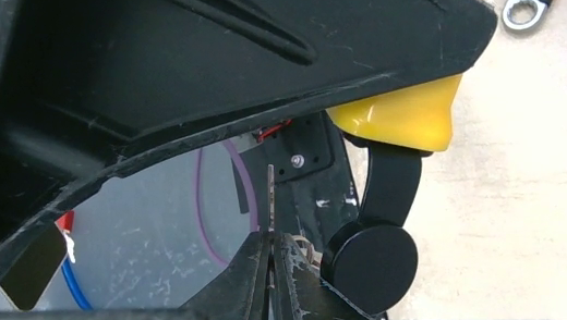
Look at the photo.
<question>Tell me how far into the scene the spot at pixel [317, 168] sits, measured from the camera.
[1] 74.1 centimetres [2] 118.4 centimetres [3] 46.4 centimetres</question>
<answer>3</answer>
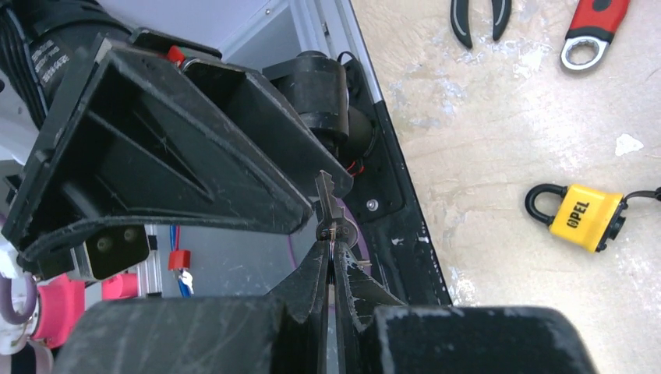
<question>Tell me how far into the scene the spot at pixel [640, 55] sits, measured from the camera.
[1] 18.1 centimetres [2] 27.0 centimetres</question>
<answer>2</answer>
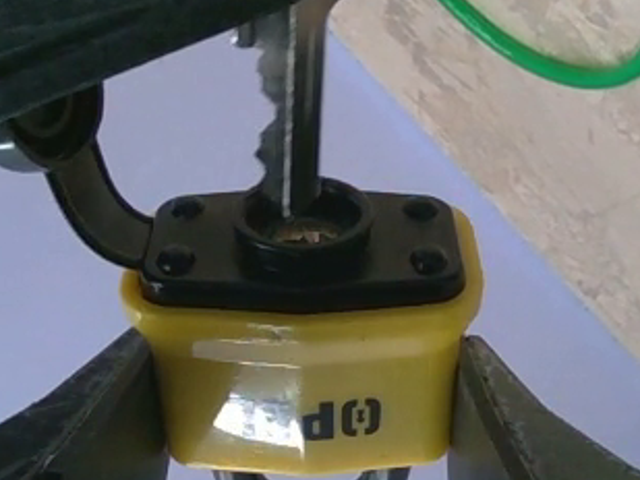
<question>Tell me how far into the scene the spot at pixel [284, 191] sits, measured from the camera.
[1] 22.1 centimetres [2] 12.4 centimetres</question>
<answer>2</answer>
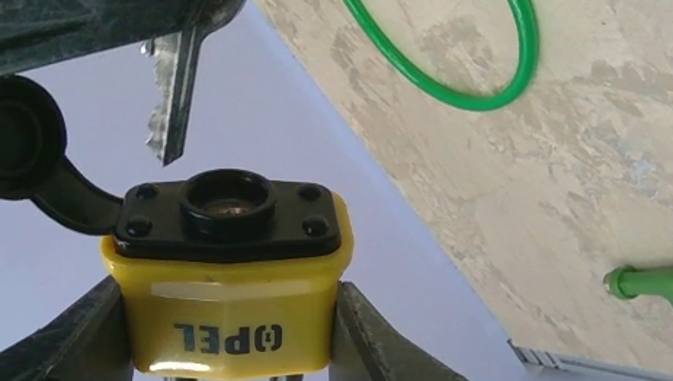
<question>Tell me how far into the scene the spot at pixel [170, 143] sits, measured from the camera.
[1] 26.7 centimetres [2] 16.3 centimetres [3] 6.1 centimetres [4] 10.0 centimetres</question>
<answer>4</answer>
